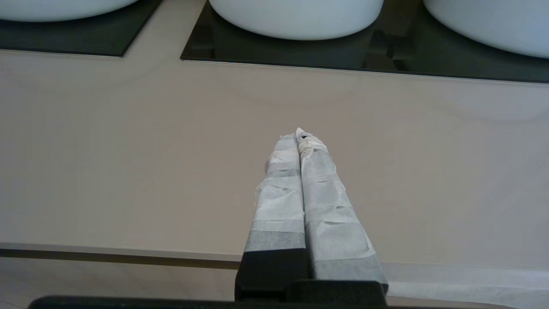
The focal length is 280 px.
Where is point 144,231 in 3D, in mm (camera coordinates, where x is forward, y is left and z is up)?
(238, 114, -65)

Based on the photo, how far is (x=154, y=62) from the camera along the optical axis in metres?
0.384

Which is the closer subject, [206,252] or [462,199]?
[206,252]

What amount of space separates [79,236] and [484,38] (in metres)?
0.576

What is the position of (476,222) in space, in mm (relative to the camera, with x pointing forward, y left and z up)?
(251, -185, -61)

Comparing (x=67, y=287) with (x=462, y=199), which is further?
(x=462, y=199)

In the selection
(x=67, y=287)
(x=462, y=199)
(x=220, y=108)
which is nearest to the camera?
(x=67, y=287)

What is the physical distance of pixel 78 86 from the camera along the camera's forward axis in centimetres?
34.9

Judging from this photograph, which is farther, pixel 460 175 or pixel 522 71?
pixel 522 71

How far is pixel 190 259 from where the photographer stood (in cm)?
22.7

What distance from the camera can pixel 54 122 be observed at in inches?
12.27

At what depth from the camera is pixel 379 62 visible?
39.6 centimetres

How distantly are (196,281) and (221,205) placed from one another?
0.066 metres

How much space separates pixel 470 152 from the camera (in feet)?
0.988

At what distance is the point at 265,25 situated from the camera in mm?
410

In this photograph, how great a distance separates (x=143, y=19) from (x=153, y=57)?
111mm

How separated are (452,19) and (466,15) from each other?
0.022 m

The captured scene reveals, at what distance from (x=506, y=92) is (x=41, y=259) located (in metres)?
0.545

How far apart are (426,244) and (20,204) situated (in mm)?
366

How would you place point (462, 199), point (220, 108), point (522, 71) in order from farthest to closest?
point (522, 71) → point (220, 108) → point (462, 199)

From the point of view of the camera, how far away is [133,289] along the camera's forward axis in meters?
0.224

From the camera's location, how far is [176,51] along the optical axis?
15.72 inches

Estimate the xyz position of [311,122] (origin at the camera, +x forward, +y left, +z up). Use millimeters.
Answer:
(323, -42, 40)
